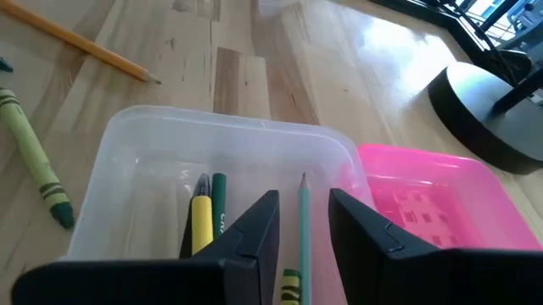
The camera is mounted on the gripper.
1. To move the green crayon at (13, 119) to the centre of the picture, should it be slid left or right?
Right.
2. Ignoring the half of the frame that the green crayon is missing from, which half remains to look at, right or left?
Left.
